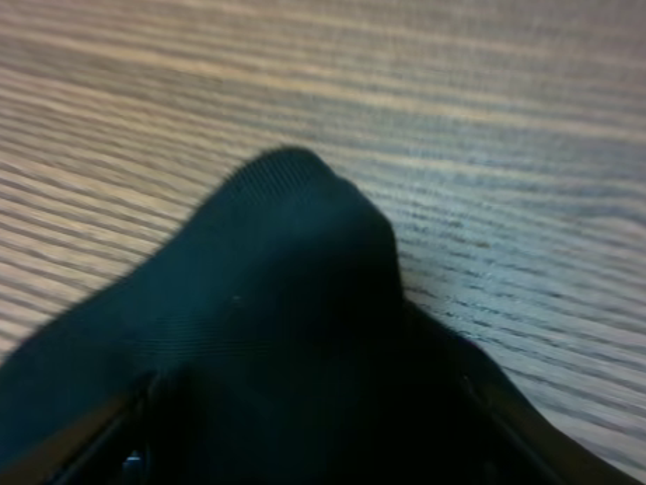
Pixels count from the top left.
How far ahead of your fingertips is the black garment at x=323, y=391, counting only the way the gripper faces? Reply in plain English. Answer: The fingertips would draw even with the black garment at x=323, y=391 after a forward move of 0.8 cm.
